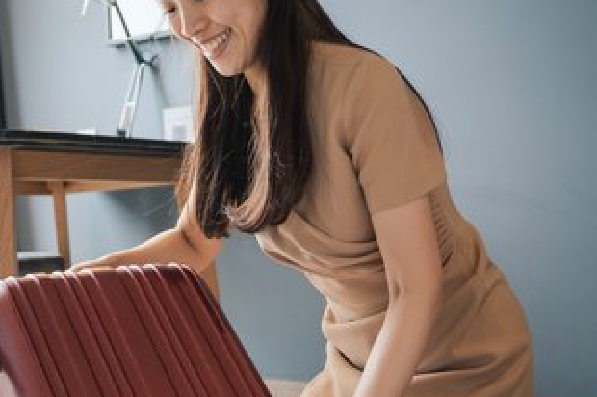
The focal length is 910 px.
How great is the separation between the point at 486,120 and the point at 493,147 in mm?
67

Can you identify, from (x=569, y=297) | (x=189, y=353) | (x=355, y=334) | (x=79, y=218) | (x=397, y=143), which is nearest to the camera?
(x=189, y=353)

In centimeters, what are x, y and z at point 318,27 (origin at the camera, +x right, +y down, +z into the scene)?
(3, -23, 123)

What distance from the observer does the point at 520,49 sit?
2.13m

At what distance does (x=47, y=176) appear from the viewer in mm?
1931

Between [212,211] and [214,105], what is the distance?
146 millimetres

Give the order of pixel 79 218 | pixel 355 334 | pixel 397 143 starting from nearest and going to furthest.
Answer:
pixel 397 143 < pixel 355 334 < pixel 79 218

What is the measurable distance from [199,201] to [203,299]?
0.99ft

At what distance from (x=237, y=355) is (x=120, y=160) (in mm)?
1232

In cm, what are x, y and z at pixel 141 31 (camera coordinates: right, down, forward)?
(-52, -55, 304)

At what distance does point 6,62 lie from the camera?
3510 mm

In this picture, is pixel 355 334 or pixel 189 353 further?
pixel 355 334

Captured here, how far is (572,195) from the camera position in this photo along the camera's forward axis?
2.05 m

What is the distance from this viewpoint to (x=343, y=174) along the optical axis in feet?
3.90

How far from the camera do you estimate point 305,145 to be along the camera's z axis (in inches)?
46.2

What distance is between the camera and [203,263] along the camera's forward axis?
4.41ft

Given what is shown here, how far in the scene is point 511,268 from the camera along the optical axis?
2138 millimetres

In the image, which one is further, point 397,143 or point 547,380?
point 547,380

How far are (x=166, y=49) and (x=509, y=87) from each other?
1240 millimetres

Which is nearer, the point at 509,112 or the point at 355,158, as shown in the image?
the point at 355,158

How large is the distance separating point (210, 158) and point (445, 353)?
440mm

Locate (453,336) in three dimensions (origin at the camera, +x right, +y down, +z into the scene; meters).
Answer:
(0.23, 0.20, 1.34)

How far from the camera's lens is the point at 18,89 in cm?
347
